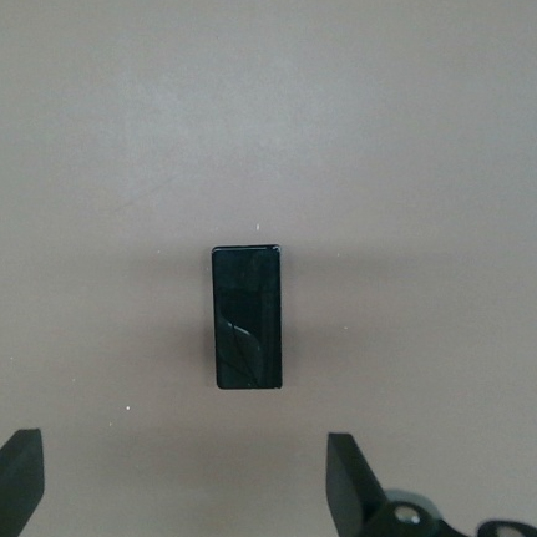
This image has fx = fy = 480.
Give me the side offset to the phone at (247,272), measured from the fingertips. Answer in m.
Right by 0.041 m.
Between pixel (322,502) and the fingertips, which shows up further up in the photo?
The fingertips.
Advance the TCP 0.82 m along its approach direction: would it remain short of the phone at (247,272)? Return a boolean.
False
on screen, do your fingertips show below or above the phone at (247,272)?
Below.
